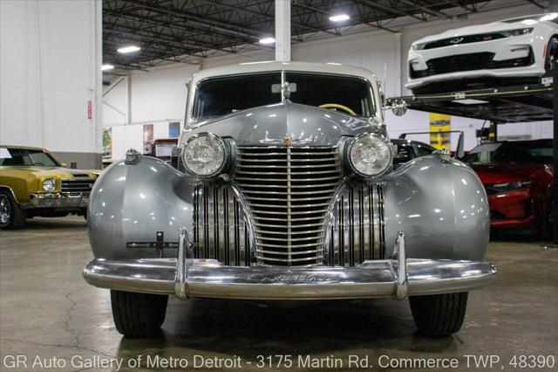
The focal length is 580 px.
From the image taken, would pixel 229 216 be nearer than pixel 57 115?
Yes

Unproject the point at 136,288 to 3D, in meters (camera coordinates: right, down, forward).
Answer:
(-0.67, 0.48, 2.72)

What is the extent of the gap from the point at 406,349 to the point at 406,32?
20207mm

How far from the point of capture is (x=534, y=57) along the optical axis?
697 centimetres

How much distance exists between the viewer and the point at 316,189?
3031 millimetres

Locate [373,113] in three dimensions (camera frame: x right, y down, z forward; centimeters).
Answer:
(69, -53, 425)

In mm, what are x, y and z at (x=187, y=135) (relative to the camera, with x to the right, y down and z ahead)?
(-634, -349, 4043)

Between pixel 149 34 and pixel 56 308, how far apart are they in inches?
906

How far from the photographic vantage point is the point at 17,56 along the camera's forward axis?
493 inches

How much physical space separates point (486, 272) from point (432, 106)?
6526 millimetres

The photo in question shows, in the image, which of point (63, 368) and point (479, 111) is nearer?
point (63, 368)

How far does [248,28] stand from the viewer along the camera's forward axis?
23.2 metres

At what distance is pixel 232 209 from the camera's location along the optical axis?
3.00 metres

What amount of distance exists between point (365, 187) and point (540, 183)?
5415mm

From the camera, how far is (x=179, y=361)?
297 cm

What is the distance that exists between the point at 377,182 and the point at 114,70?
102 ft

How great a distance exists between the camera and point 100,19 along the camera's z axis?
14.2m

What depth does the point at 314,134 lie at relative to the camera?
3.07 meters

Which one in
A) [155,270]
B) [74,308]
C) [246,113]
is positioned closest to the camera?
[155,270]

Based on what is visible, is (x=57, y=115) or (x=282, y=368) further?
(x=57, y=115)

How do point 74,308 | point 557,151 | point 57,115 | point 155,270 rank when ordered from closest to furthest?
point 155,270, point 74,308, point 557,151, point 57,115

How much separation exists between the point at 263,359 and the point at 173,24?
21334 millimetres

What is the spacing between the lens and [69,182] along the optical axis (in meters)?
9.45
